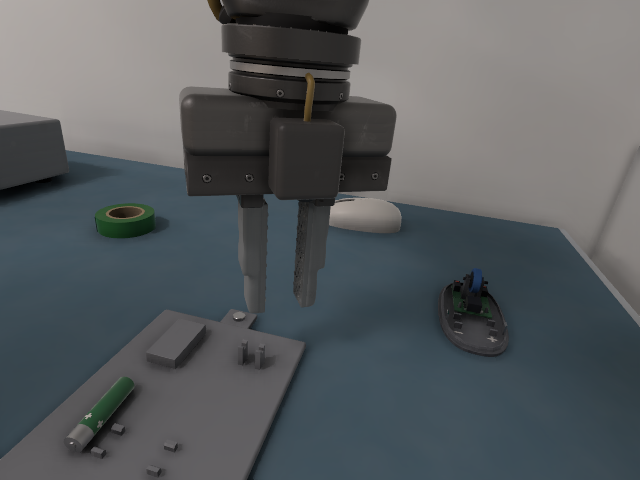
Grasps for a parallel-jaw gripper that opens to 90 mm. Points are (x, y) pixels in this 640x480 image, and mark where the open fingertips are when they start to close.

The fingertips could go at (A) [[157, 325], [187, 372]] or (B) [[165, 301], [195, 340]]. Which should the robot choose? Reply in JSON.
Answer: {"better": "A", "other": "finger_hits_object"}

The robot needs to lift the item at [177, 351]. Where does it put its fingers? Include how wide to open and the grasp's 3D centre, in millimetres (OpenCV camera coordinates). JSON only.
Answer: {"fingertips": [[149, 337], [207, 352]], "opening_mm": 46, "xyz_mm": [-101, 74, 276]}

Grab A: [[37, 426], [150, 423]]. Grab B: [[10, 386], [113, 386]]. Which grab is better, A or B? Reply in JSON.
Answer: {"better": "A", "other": "finger_hits_object"}

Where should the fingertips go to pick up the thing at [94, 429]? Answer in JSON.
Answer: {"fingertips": [[64, 417], [137, 418]]}

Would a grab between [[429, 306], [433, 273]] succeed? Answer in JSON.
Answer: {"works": false, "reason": "misses"}

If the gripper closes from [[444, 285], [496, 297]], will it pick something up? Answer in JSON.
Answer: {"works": true}

